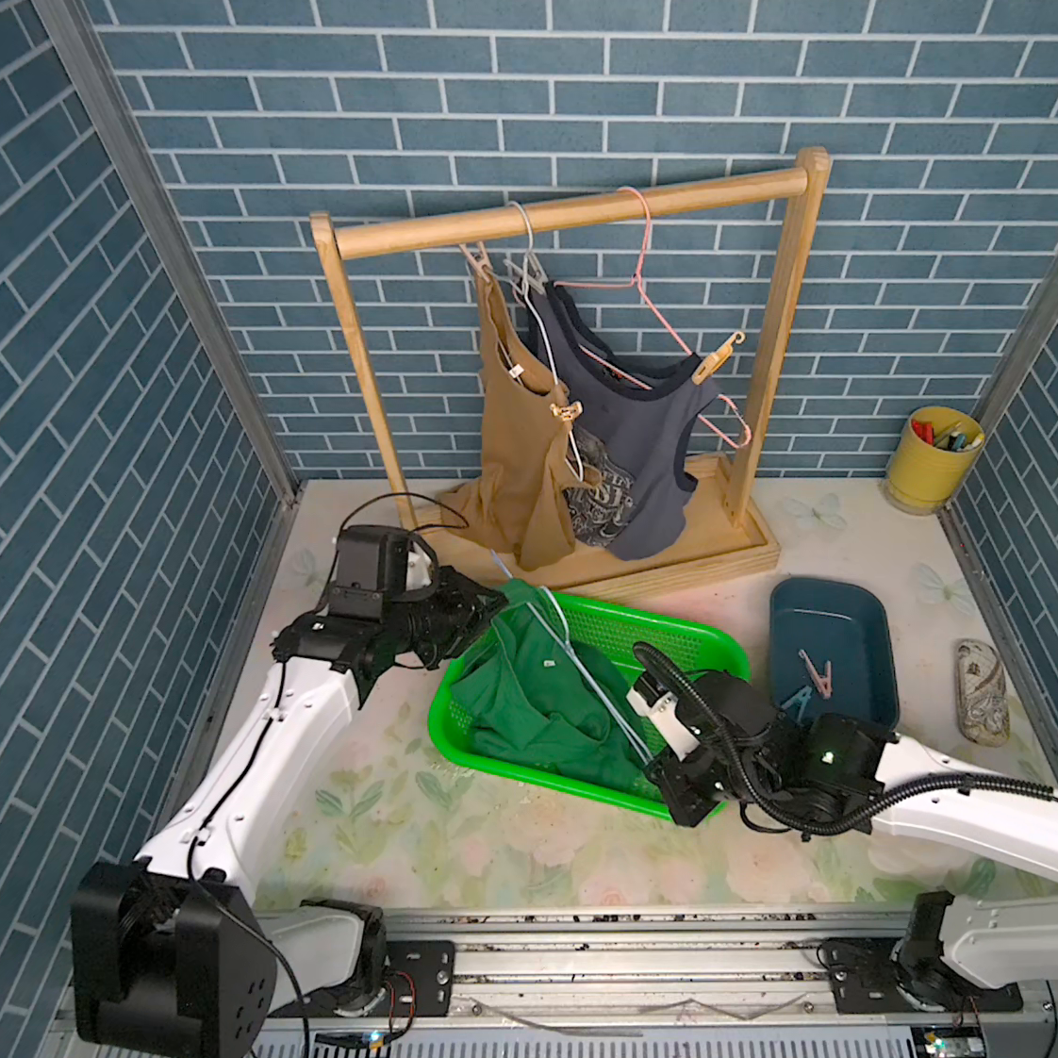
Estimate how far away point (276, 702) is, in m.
0.51
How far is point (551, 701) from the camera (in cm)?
88.5
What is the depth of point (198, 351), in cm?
100.9
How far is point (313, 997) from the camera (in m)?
0.73
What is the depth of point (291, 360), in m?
1.07
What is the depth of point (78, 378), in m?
0.76
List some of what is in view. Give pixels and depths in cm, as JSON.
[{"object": "dark grey tank top", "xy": [630, 479], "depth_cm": 100.1}, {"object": "yellow clothespin", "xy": [709, 367], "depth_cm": 77.1}, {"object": "wooden clothes rack", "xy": [744, 540], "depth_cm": 115.6}, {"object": "yellow pen cup", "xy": [937, 445], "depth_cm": 115.6}, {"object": "tan tank top", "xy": [529, 501], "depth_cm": 94.4}]
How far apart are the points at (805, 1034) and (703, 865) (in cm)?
18.9
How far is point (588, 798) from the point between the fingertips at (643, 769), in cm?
7.3
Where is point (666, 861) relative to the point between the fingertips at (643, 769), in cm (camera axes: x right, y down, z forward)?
3.2, 13.2, 6.9
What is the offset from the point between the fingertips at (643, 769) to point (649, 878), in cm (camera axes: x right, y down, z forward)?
1.1, 14.6, 5.6
